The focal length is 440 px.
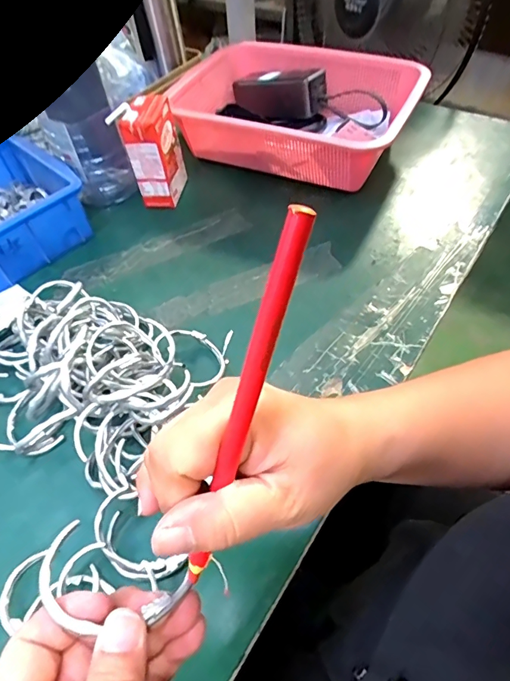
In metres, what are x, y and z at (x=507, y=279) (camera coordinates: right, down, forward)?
(0.839, -0.201, 1.462)

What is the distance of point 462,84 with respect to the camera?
194.6 centimetres

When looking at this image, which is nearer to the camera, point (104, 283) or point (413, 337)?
point (413, 337)

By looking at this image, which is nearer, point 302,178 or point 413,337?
point 413,337

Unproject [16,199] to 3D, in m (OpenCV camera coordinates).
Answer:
(-0.295, -0.175, 0.546)

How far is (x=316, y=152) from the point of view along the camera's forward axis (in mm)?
496

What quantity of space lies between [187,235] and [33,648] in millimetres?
418

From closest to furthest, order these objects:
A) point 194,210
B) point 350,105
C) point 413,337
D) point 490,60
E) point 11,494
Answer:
1. point 11,494
2. point 413,337
3. point 194,210
4. point 350,105
5. point 490,60

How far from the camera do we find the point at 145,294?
465 mm

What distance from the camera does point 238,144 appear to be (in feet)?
1.784

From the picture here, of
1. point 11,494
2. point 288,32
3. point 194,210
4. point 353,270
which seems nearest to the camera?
point 11,494

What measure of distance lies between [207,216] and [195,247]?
5.5 centimetres

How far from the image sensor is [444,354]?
1195mm

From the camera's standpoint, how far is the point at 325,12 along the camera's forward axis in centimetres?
77.4

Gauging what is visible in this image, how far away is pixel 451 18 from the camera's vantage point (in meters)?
0.636

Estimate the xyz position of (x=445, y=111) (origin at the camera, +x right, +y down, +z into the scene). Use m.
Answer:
(0.266, -0.318, 0.612)

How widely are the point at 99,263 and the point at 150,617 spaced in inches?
15.46

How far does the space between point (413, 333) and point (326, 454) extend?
256 millimetres

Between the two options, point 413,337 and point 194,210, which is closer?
point 413,337

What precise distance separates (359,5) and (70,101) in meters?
0.475

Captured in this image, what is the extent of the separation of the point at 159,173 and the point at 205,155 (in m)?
0.104

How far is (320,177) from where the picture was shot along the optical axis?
530 millimetres

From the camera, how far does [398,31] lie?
26.92 inches
